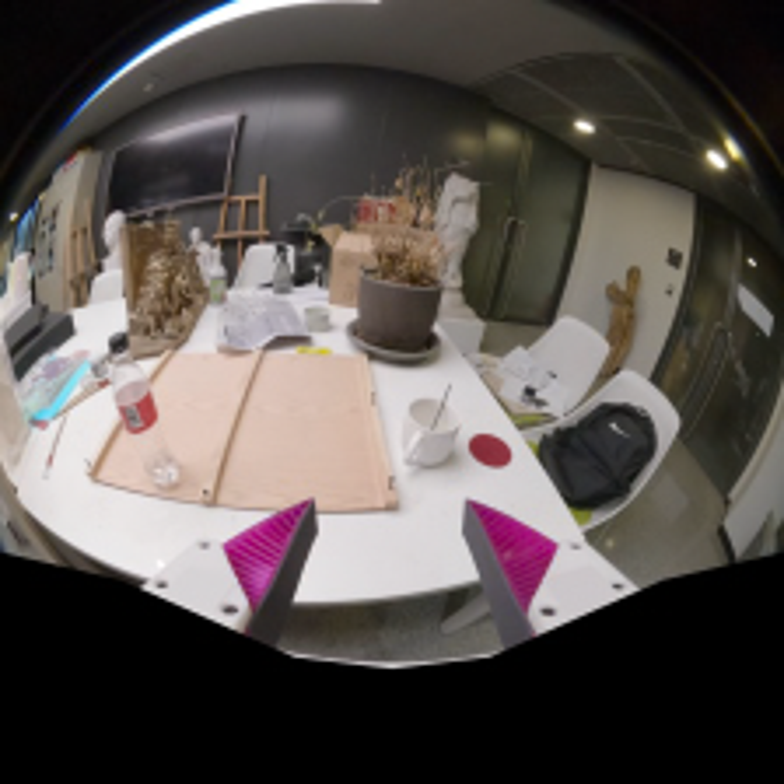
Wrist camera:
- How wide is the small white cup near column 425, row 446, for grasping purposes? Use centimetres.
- Around 8.2 cm, I'd say.
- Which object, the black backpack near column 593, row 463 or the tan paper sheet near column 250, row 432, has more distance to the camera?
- The black backpack is further.
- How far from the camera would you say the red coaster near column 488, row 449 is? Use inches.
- I'd estimate 22.1 in.
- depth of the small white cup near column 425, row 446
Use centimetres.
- About 47.3 cm.
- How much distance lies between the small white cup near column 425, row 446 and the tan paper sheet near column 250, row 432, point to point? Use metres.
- Estimated: 0.308 m.
